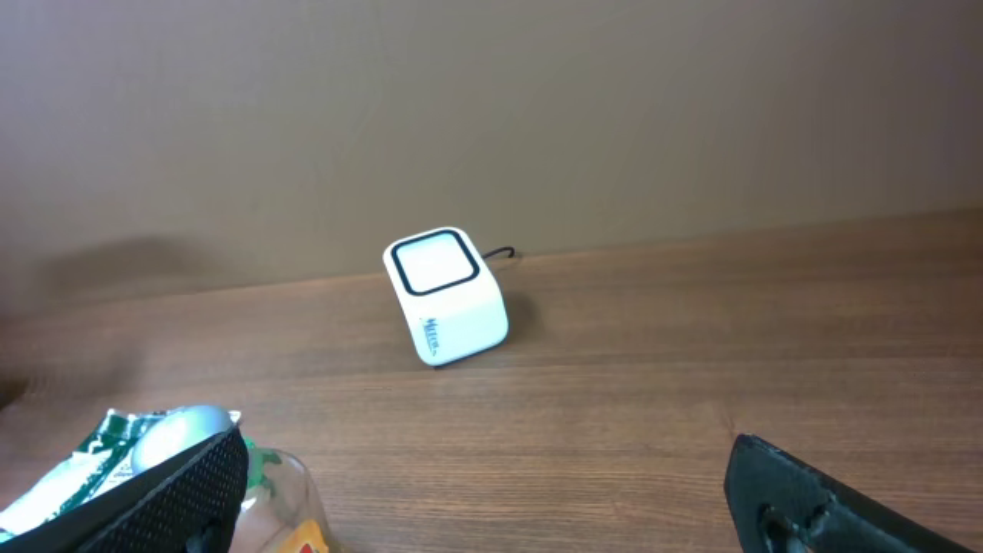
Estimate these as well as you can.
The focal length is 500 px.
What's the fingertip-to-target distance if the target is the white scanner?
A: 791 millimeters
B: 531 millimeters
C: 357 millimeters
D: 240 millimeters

C

